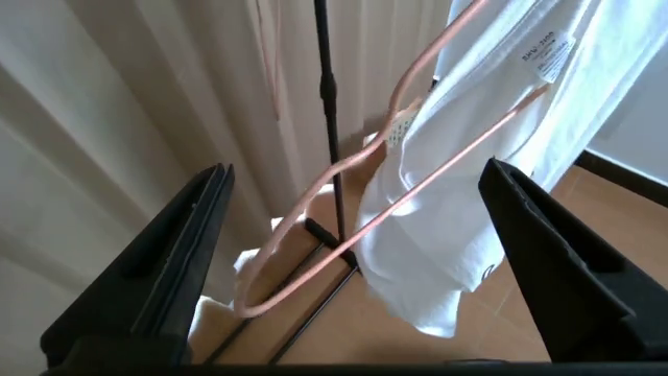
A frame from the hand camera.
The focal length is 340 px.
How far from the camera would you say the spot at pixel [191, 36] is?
Roughly 62.4 centimeters
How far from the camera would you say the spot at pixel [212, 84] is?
Roughly 71.9 centimeters
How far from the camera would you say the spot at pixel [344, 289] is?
Roughly 125.4 centimeters
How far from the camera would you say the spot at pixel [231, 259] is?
Roughly 117.9 centimeters
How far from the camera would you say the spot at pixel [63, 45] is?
Roughly 48.6 centimeters
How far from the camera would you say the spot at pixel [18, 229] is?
Roughly 59.1 centimeters
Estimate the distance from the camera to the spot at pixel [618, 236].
Roughly 128.2 centimeters
